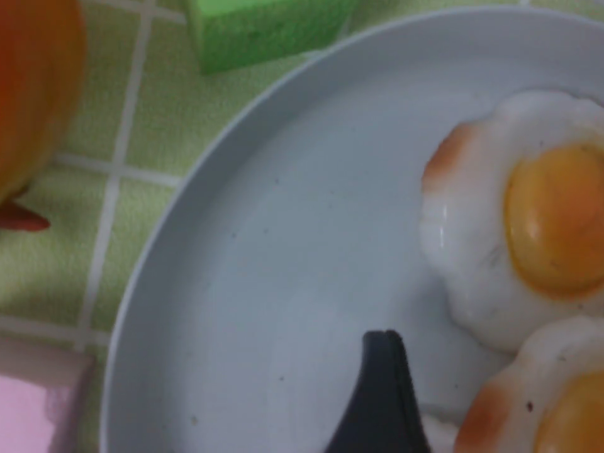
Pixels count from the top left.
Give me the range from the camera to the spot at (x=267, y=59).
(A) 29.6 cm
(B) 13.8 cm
B
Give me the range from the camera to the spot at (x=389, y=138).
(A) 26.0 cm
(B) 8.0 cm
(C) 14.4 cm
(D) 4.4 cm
C
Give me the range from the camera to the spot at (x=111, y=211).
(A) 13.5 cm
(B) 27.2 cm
A
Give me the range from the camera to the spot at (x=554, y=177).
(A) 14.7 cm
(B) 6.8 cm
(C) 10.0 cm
A
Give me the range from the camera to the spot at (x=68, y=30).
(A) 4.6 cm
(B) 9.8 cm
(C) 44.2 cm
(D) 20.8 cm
B
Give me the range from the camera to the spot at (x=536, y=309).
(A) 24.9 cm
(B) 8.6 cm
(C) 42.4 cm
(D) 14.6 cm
D
